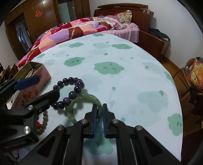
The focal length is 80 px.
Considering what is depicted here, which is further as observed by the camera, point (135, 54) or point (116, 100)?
point (135, 54)

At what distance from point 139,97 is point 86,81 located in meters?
0.110

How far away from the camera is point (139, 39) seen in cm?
110.7

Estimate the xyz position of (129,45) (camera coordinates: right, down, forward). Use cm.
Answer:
(11.0, -14.7, 23.4)

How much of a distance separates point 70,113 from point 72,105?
0.055 ft

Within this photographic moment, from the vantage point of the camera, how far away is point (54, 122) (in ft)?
0.370

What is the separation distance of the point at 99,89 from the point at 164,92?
135mm

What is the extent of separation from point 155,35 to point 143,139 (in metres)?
1.499

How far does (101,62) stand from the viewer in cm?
19.3

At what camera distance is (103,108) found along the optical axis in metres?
0.106

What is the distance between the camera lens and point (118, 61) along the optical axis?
0.187 m

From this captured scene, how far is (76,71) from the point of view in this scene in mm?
185

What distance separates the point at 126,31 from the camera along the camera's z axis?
0.937 m

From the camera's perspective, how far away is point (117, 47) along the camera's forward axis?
231 millimetres

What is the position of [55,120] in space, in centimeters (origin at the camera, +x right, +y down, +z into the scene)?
(-8.0, 6.2, 11.5)

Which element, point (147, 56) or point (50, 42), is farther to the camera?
point (50, 42)

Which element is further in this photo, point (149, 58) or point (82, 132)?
point (149, 58)
